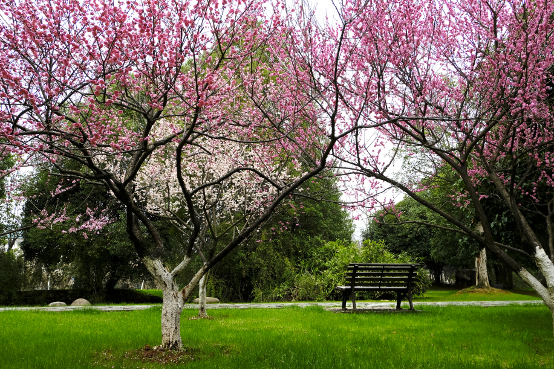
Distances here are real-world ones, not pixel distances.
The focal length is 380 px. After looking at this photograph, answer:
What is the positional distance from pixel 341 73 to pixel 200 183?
440 centimetres

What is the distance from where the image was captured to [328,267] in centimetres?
1543

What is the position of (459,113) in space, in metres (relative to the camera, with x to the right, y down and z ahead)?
(2.52, -0.97, 5.23)

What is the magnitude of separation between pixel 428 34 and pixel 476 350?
481cm

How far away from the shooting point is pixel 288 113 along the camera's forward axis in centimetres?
624

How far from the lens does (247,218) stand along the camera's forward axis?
6.29m

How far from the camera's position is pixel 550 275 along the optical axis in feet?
17.5

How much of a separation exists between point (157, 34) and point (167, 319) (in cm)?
326

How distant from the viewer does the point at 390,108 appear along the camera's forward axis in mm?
6332

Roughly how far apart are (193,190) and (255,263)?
1188cm

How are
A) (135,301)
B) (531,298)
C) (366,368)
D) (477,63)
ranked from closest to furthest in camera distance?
1. (366,368)
2. (477,63)
3. (531,298)
4. (135,301)

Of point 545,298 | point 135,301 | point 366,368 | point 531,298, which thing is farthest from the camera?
point 135,301

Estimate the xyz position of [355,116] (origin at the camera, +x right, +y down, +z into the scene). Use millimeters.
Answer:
(1320, -1145, 6324)

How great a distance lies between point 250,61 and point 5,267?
1627 centimetres

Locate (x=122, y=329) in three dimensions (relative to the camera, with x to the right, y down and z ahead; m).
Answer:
(-2.61, 2.45, 6.26)

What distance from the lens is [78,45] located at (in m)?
3.42

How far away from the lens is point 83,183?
17.4 metres

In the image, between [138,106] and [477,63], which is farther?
[477,63]

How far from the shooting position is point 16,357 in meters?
4.14

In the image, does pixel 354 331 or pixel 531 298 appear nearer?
pixel 354 331

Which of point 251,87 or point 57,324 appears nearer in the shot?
point 251,87

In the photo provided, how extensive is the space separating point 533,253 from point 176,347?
16.8 feet

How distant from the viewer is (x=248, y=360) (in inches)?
165
